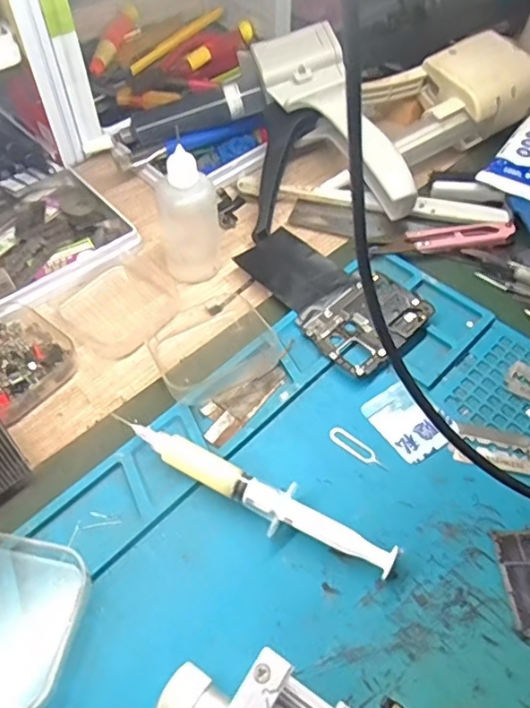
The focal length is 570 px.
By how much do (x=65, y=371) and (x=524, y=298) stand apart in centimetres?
27.2

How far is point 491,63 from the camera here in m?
0.40

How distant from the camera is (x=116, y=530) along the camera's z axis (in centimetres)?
25.6

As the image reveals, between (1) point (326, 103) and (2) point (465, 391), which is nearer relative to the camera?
(2) point (465, 391)

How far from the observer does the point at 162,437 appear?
0.27 m

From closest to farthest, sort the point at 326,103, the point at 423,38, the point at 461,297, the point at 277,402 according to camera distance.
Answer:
the point at 277,402 → the point at 461,297 → the point at 326,103 → the point at 423,38

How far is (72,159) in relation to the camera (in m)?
0.41

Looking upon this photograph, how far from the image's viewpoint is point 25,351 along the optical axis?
0.994 feet

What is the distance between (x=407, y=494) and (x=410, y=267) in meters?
0.15

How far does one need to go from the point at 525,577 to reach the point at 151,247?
282 millimetres

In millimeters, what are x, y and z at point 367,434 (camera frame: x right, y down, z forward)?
(52, 40, 286)

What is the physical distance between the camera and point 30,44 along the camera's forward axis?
0.35 m

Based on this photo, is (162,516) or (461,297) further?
(461,297)

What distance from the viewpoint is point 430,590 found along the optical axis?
241 mm

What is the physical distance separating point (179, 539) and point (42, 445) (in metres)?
0.09

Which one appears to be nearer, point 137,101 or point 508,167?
point 508,167

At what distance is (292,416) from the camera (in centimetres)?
29.2

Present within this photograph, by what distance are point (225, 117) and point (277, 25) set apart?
0.14m

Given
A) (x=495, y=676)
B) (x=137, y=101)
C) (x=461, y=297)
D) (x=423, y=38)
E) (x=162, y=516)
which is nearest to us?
(x=495, y=676)

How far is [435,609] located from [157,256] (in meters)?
0.26

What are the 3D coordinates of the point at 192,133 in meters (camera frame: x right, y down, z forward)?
(-0.054, -0.162, 0.418)

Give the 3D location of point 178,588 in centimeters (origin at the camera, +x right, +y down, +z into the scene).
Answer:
(-3.7, 10.0, 24.1)

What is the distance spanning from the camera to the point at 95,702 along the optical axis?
217 mm
